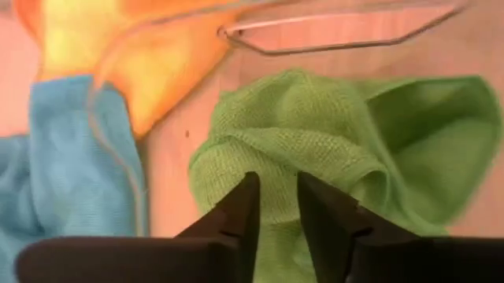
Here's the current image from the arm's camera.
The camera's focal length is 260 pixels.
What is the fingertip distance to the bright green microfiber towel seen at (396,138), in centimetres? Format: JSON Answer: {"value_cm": 7.2}
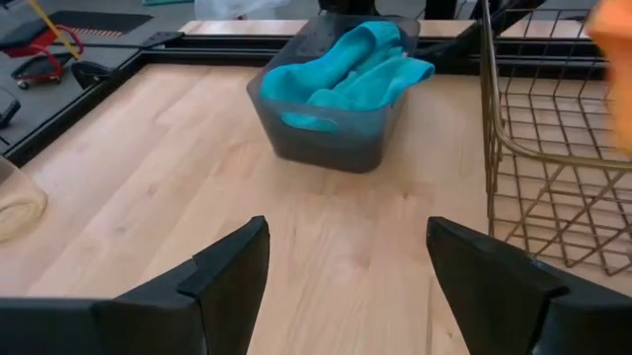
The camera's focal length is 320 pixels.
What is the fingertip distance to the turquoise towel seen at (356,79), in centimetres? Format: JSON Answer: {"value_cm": 24.0}
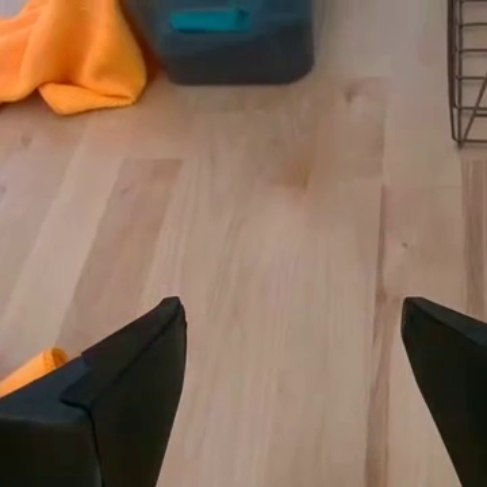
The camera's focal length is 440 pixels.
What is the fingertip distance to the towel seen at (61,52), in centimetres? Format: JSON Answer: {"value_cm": 33.1}
